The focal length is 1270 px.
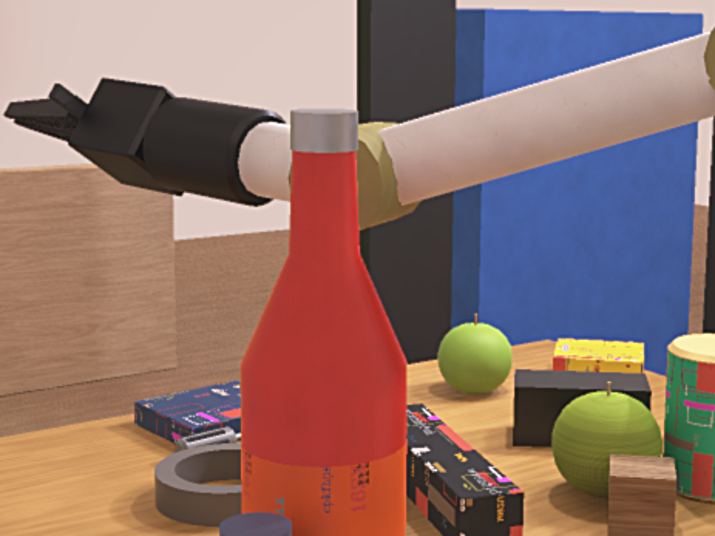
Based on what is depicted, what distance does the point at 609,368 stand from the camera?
1.192m

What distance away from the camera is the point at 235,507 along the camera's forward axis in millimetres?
872

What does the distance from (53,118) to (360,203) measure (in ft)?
0.842

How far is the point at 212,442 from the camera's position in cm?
100.3

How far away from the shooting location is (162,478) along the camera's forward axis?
2.946ft

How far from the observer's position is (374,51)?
2.198m

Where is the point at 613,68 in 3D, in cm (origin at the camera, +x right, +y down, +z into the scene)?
(12.8, -10.0, 62.5)

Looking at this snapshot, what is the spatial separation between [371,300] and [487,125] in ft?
0.410

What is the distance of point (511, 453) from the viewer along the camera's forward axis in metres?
1.016

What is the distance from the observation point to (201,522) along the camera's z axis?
2.870 feet

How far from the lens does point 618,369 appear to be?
1.190m

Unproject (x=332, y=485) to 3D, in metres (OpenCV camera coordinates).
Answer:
(-0.011, 0.094, 0.554)

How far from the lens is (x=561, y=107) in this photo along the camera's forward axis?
62.6 cm

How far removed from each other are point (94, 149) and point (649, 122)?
0.326m

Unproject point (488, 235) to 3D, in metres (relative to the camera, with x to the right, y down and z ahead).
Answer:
(0.295, -0.073, 2.834)
